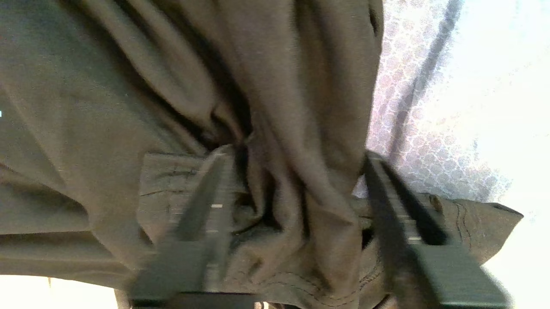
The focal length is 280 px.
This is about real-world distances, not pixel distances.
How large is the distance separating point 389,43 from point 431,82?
0.03 meters

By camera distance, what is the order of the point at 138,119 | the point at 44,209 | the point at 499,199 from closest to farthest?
the point at 138,119 < the point at 44,209 < the point at 499,199

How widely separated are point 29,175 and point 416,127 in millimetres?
177

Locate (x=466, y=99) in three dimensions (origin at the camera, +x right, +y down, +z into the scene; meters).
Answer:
(0.096, -0.028, 0.137)

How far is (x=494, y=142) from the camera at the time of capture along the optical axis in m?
0.15

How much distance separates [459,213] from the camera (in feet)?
0.42

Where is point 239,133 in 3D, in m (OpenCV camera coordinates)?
(-0.014, -0.008, 0.103)

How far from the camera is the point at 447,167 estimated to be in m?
0.15

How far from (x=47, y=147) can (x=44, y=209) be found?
0.04 m

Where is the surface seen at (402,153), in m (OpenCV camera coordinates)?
(0.069, -0.001, 0.149)

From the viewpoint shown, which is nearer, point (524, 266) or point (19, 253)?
point (19, 253)

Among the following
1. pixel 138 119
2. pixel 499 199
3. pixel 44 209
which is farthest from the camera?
pixel 499 199

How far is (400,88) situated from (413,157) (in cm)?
4.0

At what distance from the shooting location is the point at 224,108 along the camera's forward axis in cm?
9.9

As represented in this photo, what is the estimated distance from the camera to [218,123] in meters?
0.10

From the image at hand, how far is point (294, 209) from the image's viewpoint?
0.327 ft

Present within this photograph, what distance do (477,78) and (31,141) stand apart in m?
0.20

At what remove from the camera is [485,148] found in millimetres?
150

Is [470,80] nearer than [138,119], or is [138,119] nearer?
[138,119]

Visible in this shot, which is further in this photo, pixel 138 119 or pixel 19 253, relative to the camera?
pixel 19 253

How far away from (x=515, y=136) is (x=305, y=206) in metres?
0.13

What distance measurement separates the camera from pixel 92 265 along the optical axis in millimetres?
148

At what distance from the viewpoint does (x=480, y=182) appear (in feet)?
0.52
